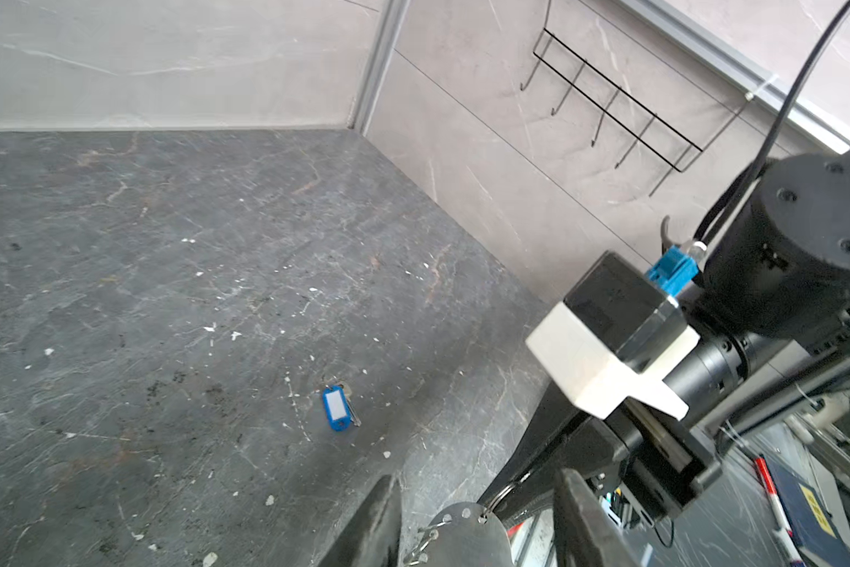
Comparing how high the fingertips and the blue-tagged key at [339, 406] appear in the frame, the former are lower.
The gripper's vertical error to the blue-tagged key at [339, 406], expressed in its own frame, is 20.2 cm down.
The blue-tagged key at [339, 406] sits 34.9 cm from the gripper's fingertips.
